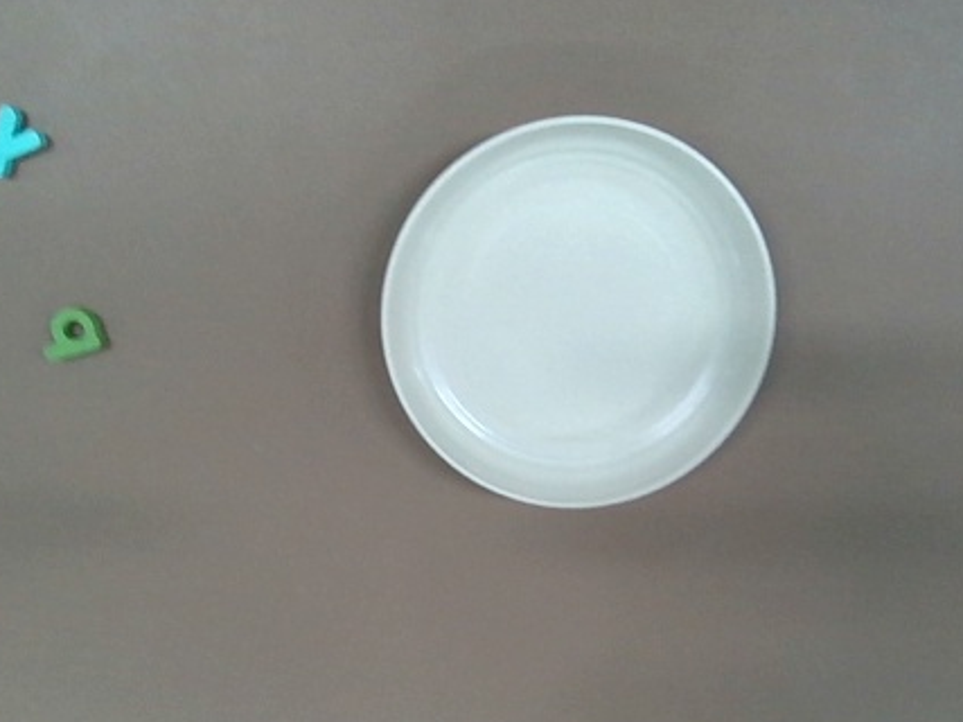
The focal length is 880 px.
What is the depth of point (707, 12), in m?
0.42
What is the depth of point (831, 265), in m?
0.45
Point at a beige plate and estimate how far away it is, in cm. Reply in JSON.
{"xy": [576, 312], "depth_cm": 45.9}
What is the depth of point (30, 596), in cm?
52.1
